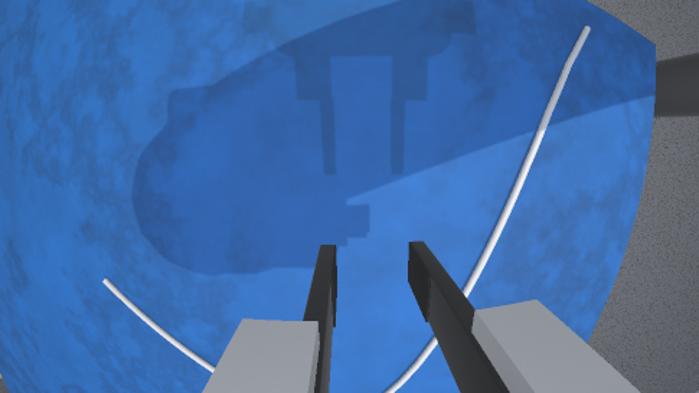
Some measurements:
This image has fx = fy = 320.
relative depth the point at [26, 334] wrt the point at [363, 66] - 5.7 cm
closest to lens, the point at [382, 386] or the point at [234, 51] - The point at [234, 51]
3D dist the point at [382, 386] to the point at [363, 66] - 22.3 cm
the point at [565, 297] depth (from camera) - 19.7 cm
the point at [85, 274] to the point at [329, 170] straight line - 23.4 cm
